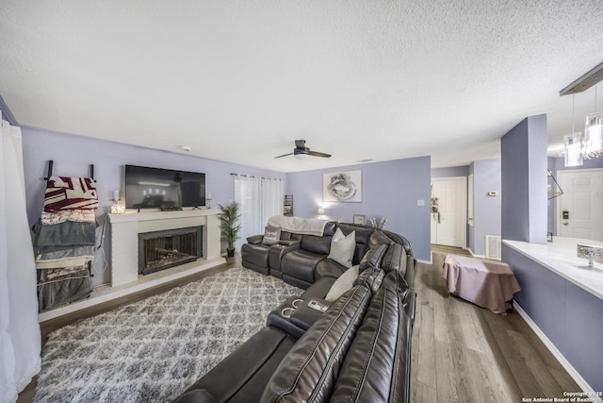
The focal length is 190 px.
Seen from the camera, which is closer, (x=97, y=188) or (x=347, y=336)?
(x=347, y=336)

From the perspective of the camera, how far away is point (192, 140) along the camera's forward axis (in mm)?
2881

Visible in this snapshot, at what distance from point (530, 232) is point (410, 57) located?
2424 millimetres

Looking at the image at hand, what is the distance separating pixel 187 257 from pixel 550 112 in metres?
5.54

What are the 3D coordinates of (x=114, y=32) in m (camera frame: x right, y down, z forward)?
(-1.01, -0.91, 1.01)

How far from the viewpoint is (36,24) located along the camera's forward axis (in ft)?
3.15

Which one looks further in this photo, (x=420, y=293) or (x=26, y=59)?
(x=420, y=293)

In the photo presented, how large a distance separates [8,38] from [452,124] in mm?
3650

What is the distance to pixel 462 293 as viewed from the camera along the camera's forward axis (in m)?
2.47

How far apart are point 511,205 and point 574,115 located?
1081mm

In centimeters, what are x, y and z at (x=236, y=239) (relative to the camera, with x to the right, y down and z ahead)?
(-157, 90, 450)

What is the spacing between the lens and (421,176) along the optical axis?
4035 mm

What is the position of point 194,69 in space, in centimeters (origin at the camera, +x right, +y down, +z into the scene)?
(-75, -92, 131)

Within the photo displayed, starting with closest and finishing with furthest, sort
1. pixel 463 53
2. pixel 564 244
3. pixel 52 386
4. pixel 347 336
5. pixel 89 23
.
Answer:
pixel 347 336, pixel 89 23, pixel 463 53, pixel 52 386, pixel 564 244

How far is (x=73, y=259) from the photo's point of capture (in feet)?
7.64

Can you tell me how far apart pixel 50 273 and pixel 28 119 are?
1.80m

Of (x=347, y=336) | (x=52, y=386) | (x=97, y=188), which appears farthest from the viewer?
(x=97, y=188)

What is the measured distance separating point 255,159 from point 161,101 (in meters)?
2.52

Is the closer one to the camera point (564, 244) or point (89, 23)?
point (89, 23)

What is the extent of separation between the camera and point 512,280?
87.0 inches

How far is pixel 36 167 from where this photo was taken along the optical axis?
242cm

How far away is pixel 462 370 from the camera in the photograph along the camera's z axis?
4.93 feet

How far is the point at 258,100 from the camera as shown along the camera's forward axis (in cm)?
171
